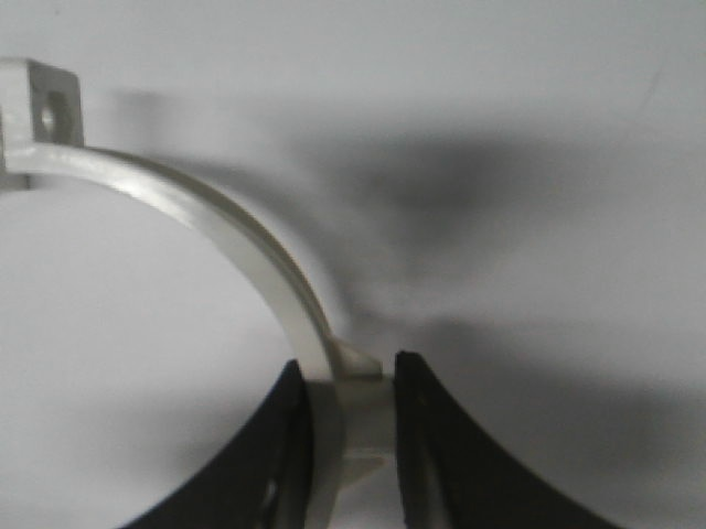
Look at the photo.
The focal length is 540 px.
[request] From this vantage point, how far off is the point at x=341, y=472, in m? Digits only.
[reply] 0.105
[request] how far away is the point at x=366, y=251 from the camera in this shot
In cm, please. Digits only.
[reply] 14.5
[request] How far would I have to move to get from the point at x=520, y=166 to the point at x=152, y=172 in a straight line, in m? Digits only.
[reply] 0.093
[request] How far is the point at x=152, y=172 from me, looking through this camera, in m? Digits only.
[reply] 0.099
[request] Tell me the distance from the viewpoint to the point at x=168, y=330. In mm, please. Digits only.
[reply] 145
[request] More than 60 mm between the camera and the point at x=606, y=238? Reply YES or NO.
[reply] YES
